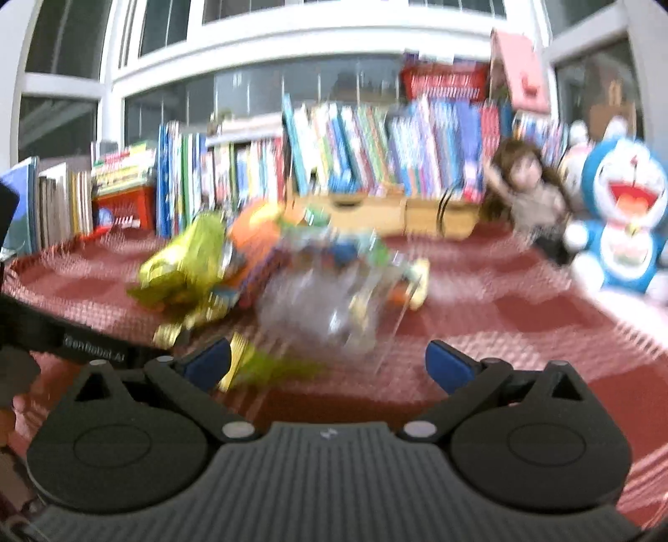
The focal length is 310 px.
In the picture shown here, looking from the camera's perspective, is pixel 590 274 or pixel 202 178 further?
pixel 202 178

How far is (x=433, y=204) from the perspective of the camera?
0.641m

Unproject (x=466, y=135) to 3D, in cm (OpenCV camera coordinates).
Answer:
(31.1, -30.0, 61.9)

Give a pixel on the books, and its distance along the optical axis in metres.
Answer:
(376, 142), 0.683 metres

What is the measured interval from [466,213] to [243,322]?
53.7 cm

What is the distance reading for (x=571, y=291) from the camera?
30.3cm

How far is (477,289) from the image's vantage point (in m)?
0.346

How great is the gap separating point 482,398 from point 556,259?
1.555 feet

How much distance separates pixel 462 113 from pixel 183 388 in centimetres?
73.9

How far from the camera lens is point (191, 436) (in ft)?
0.165

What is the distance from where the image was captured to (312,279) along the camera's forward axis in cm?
24.2

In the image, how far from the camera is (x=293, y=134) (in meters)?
0.680

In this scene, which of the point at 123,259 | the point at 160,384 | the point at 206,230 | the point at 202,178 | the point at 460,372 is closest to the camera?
the point at 160,384

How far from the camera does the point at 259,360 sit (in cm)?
18.5

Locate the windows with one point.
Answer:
(251, 63)

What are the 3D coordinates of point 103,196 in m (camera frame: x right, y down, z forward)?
(-0.635, -0.195, 0.682)

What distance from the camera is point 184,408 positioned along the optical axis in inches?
2.40

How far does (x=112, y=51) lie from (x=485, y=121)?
4.227 feet

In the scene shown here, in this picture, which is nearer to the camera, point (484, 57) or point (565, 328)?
point (565, 328)
